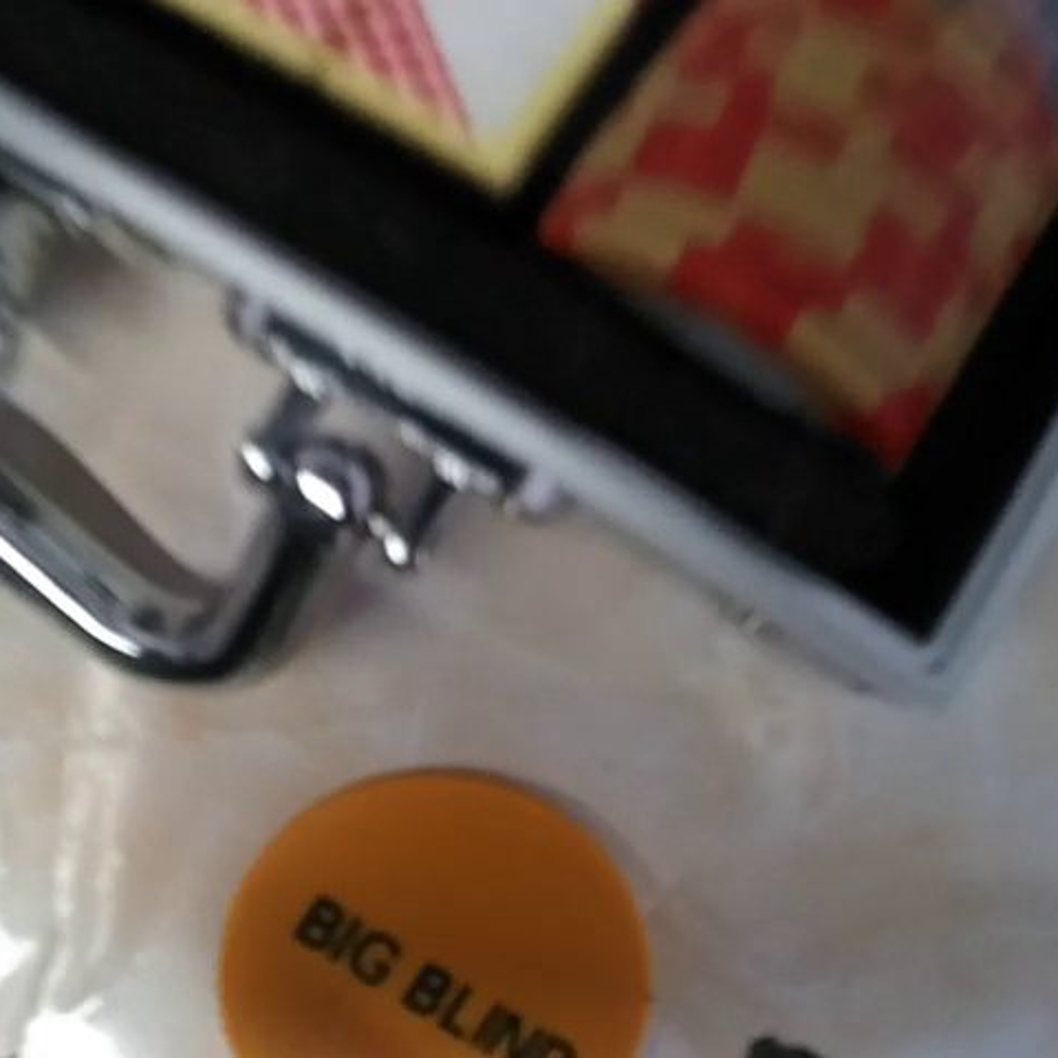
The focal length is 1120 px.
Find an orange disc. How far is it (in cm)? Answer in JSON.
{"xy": [430, 915], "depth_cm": 11.9}
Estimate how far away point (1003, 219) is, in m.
0.084
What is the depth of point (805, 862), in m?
0.121
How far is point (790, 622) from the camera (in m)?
0.092
